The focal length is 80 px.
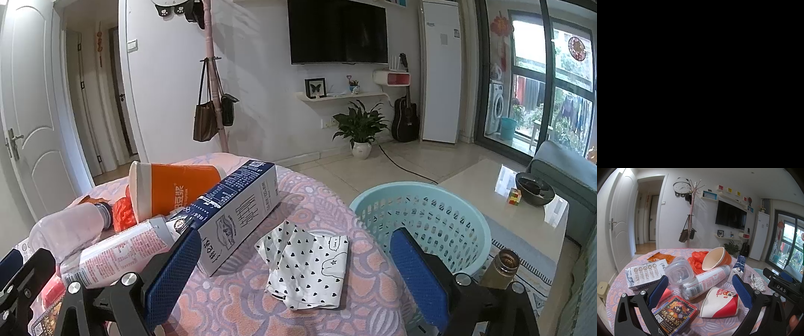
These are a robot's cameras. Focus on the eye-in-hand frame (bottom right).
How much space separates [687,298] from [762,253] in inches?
126.62

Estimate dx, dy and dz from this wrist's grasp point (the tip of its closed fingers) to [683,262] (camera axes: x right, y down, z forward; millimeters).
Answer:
(-29, -19, 10)

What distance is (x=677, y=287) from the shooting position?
0.636 feet

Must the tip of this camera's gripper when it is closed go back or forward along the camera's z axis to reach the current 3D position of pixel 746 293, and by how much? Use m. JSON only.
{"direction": "back", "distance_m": 0.064}

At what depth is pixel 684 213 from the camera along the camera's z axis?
150.0cm

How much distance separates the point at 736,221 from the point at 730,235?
0.443 m

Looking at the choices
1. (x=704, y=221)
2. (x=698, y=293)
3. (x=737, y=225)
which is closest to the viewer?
(x=698, y=293)

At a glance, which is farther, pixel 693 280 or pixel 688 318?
pixel 693 280

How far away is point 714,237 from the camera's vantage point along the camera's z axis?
6.470 ft

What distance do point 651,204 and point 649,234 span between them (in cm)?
129.9

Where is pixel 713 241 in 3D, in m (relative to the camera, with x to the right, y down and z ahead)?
(0.329, -0.312, 2.002)

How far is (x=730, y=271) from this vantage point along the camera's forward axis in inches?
9.73

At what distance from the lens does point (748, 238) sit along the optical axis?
2188mm

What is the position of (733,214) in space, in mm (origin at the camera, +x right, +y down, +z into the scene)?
(896, -1037, 1810)

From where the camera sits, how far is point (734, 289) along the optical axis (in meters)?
0.205

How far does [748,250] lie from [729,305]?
2860mm

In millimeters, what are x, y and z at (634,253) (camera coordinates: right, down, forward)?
(-1861, 9, 1686)

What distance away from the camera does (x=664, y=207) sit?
1.339 metres

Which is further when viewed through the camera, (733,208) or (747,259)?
(747,259)

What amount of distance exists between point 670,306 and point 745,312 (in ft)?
0.562

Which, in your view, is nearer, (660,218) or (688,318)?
(688,318)

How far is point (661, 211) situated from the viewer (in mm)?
1356

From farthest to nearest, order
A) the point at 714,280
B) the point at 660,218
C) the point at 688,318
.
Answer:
the point at 660,218, the point at 714,280, the point at 688,318

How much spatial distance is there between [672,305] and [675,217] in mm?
1674

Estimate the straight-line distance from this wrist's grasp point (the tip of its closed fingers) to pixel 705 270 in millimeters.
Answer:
123

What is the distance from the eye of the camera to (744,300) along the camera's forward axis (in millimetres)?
65

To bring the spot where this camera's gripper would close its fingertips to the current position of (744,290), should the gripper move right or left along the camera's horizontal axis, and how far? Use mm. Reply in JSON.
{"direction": "right", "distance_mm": 49}
